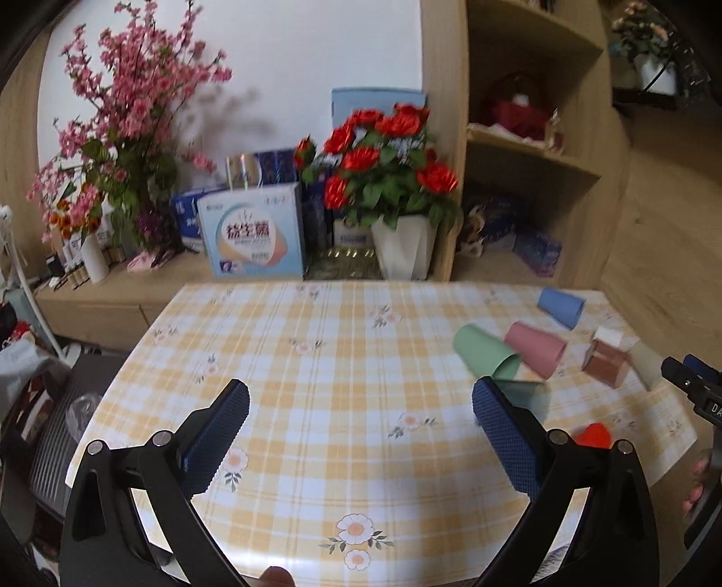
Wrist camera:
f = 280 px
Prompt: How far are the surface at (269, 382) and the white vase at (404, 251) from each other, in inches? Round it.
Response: 16 inches

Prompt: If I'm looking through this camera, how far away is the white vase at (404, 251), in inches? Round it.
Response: 24 inches

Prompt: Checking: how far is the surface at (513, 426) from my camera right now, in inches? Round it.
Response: 3 inches

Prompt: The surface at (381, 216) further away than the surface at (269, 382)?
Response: yes

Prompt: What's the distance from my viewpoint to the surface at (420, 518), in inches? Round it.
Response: 9 inches

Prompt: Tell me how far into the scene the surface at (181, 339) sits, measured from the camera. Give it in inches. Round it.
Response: 19 inches

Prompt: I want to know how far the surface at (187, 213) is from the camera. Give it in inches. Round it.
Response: 32 inches

